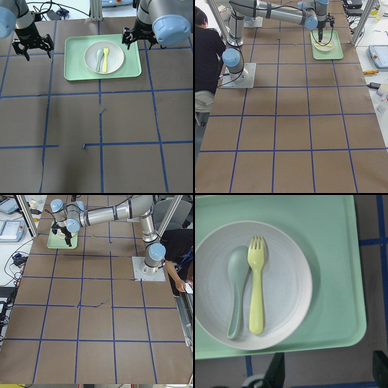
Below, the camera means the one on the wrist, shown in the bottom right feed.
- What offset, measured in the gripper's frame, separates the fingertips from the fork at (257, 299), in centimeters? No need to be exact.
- 11 cm to the left, 3 cm up and 15 cm forward
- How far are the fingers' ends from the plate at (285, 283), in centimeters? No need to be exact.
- 18 cm
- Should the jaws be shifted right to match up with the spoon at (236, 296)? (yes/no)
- No
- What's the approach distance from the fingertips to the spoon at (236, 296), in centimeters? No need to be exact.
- 15 cm
